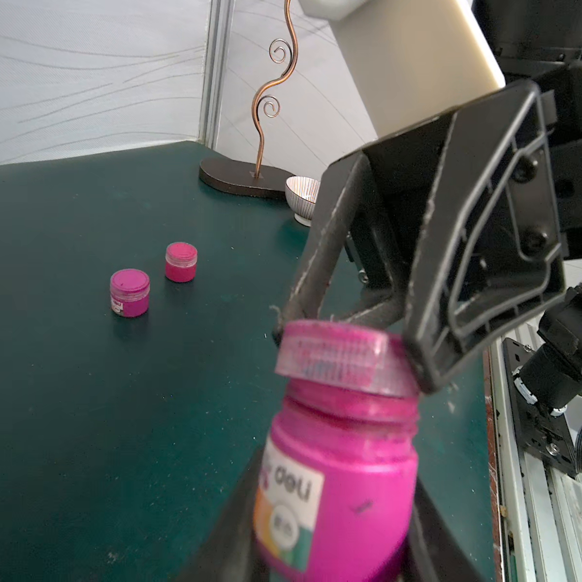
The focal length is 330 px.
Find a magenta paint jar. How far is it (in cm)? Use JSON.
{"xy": [336, 488], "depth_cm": 5.9}
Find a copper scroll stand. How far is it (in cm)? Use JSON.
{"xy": [246, 178], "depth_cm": 63.6}
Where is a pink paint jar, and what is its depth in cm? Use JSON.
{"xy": [129, 285], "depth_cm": 31.2}
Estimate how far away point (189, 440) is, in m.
0.256
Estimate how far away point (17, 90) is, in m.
0.436
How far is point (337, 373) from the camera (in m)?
0.061
